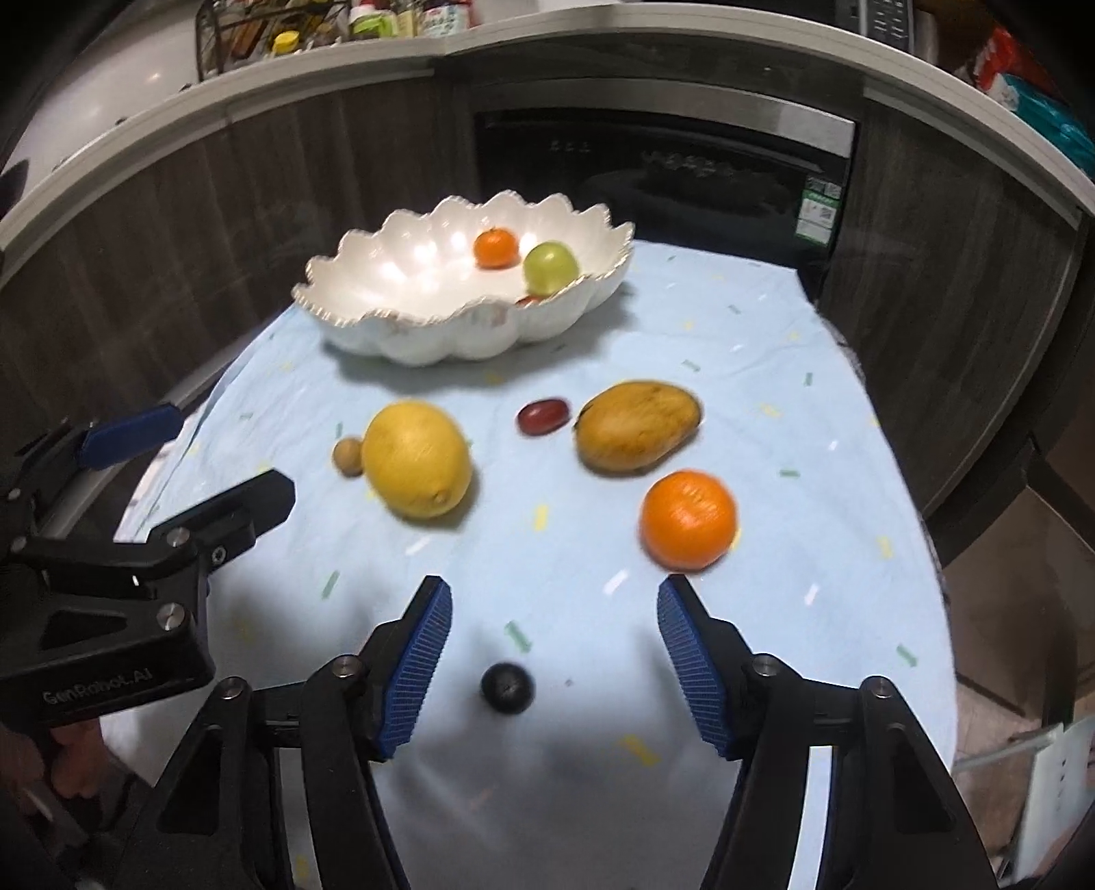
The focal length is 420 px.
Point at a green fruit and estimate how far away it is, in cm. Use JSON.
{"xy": [549, 263], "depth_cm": 31.4}
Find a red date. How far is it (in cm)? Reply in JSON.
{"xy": [545, 415], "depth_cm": 24.1}
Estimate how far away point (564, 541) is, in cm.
19.8
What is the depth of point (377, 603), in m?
0.175
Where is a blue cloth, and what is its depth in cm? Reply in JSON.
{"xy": [602, 786], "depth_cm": 12.3}
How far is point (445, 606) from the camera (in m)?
0.114
